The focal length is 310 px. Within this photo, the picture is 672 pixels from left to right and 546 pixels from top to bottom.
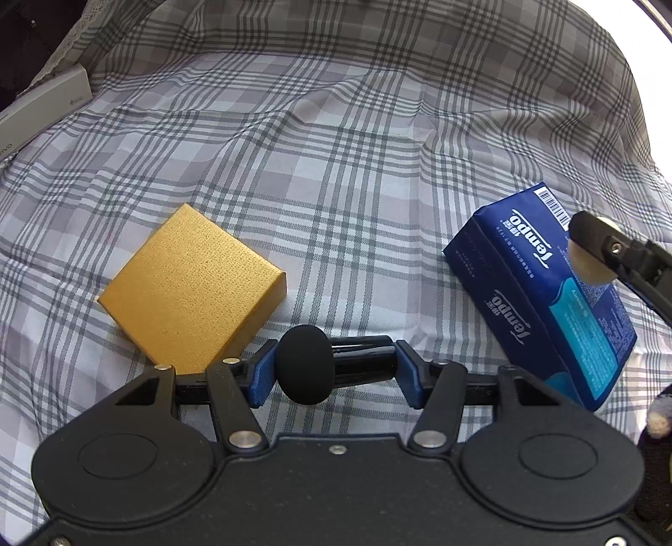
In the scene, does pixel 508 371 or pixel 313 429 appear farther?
pixel 313 429

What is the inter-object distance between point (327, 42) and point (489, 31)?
0.714ft

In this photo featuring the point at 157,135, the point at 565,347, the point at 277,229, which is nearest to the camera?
the point at 565,347

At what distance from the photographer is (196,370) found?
14.1cm

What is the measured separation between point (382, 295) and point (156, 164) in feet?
0.743

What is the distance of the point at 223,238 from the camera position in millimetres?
174

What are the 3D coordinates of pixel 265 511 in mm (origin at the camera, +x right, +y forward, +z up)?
(-12, 41, -40)

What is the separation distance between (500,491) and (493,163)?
0.324 metres

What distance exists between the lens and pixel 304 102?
0.903 feet

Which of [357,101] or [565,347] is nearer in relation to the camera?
[565,347]

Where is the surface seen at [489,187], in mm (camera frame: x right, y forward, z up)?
(148, 275, 85)

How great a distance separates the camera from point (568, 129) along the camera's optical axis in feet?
1.107

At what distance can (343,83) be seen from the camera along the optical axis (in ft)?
1.000

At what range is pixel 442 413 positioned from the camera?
6.9cm

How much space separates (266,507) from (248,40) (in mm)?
476

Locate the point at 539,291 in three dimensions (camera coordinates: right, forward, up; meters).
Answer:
(0.121, 0.161, -0.011)

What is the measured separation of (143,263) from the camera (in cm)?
16.0

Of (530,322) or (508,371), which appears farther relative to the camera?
(530,322)

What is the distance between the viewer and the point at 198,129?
0.260 meters

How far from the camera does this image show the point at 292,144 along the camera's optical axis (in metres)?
0.262

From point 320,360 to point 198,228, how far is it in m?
0.110

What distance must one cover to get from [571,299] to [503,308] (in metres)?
0.049

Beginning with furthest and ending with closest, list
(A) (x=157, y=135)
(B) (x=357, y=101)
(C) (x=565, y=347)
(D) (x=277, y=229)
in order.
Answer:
(B) (x=357, y=101)
(A) (x=157, y=135)
(D) (x=277, y=229)
(C) (x=565, y=347)
